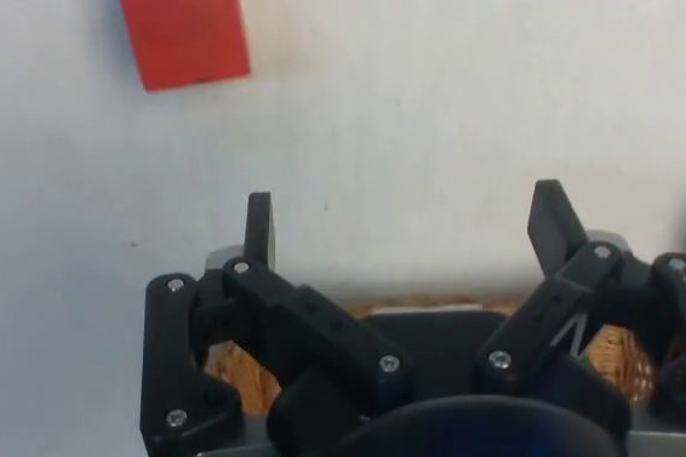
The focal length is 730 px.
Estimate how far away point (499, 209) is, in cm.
43.2
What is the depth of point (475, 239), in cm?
44.2
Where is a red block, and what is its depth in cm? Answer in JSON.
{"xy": [184, 44], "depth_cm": 31.8}
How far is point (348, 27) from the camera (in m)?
0.369
